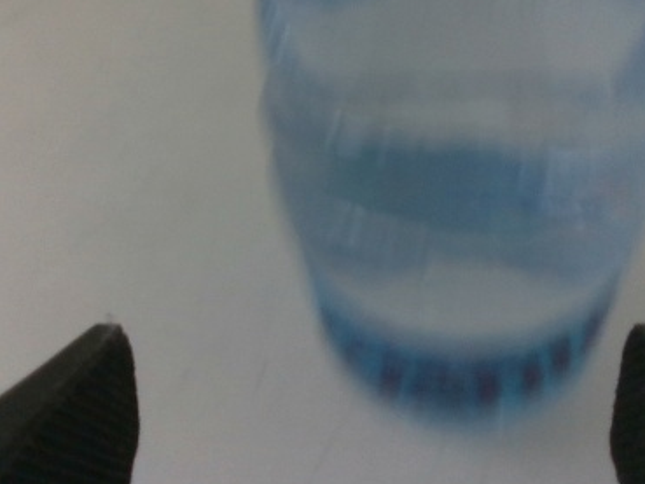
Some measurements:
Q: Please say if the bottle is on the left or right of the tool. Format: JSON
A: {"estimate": "right"}
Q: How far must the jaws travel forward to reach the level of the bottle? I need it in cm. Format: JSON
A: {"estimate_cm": 12.7}
